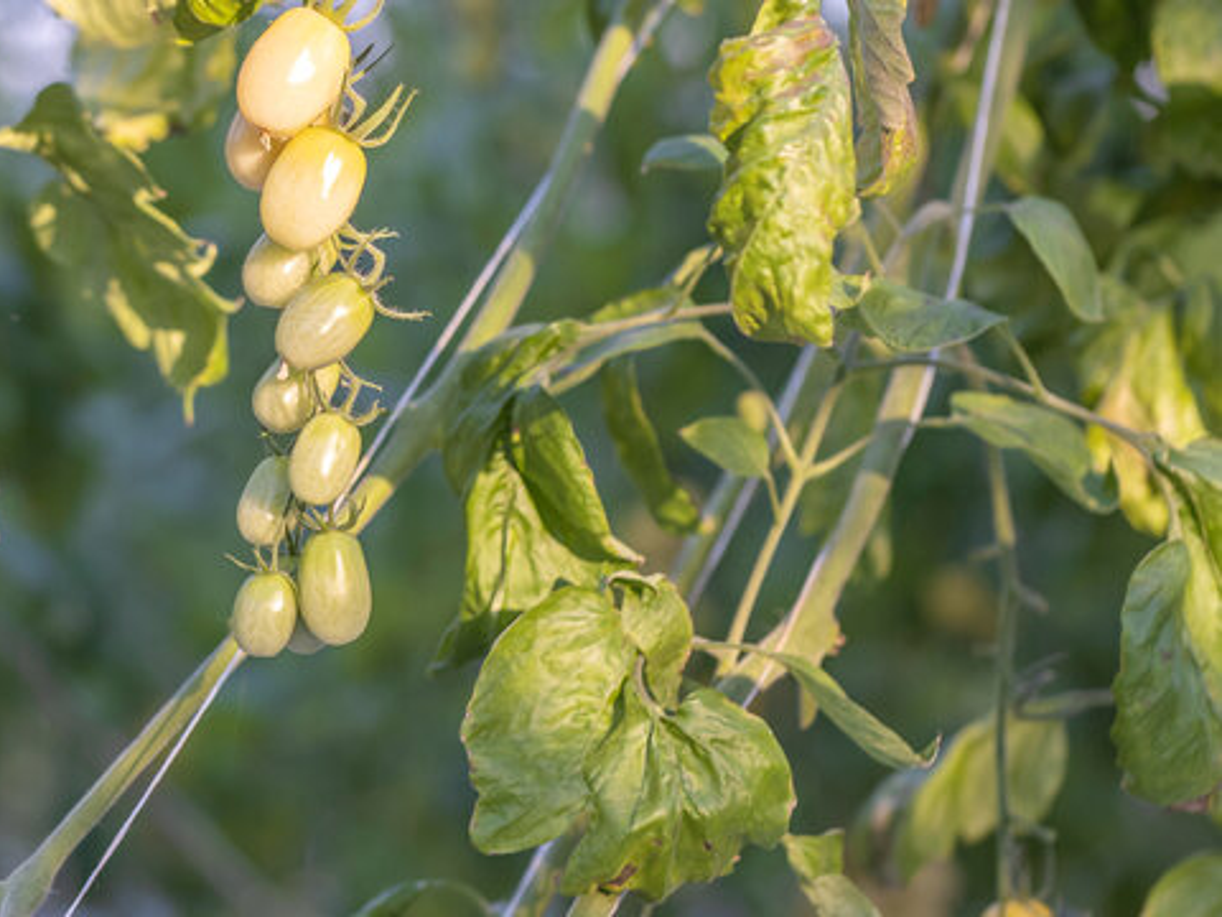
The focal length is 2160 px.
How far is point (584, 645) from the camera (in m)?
0.63
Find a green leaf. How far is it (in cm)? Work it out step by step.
Location: (782, 171)
Edges: (782, 6), (782, 337)
Apparent span = 337 - 6 = 331 px
True span ≈ 9.0 cm
Distance = focal length × true span / apparent span = 2160 × 9.0 / 331 = 58.7 cm
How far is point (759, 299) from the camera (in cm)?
59.8
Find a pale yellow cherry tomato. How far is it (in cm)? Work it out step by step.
Location: (311, 189)
Edges: (281, 245), (344, 136)
Apparent span = √((344 - 281)² + (245 - 136)²) = 126 px
True span ≈ 3.6 cm
Distance = focal length × true span / apparent span = 2160 × 3.6 / 126 = 61.7 cm
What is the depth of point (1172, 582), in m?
0.70
